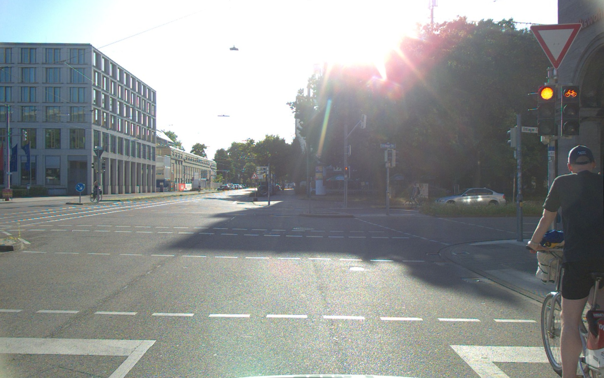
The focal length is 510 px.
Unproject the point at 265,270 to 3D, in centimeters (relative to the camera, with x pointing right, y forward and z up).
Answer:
(-78, 958, -152)

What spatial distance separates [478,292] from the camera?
26.0ft

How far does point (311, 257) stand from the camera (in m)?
11.6

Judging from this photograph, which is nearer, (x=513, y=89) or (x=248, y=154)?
(x=513, y=89)

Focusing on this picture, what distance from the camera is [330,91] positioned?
5575 centimetres

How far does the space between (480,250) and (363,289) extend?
19.1ft

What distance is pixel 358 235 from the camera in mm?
16731

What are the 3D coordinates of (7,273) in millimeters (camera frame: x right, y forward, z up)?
(-5142, 8711, -1433)

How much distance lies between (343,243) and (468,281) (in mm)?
5925

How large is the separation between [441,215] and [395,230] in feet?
22.2

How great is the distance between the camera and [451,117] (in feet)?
137

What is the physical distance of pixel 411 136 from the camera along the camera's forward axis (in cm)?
4328

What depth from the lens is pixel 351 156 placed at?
50.0 meters

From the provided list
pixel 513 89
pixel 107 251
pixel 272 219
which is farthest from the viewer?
pixel 513 89

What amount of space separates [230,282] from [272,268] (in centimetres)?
156

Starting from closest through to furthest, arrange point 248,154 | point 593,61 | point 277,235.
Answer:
point 593,61
point 277,235
point 248,154

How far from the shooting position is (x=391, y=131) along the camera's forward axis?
140ft

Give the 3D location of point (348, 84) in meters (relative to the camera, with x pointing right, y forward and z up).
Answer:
(3.68, 45.45, 8.66)

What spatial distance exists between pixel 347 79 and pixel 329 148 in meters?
7.79

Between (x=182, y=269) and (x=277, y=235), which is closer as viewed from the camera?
(x=182, y=269)

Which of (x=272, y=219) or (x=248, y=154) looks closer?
(x=272, y=219)

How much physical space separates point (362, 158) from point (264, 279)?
120 ft

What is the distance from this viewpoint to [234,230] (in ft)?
57.8
